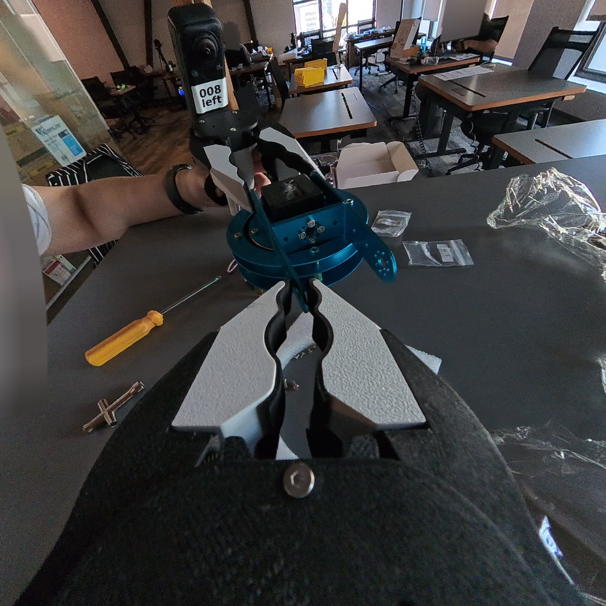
Of the point at 434,211 and the point at 559,403, the more distant from the viewpoint is the point at 434,211.
The point at 409,90 lies at a distance from the point at 481,172 of about 447 centimetres.
From where the picture was taken, the point at 5,36 is about 211 centimetres away.
Looking through the camera, the point at 373,292 is about 25 centimetres away.
The point at 558,120 lies at a distance from the point at 373,292 of about 466 centimetres.
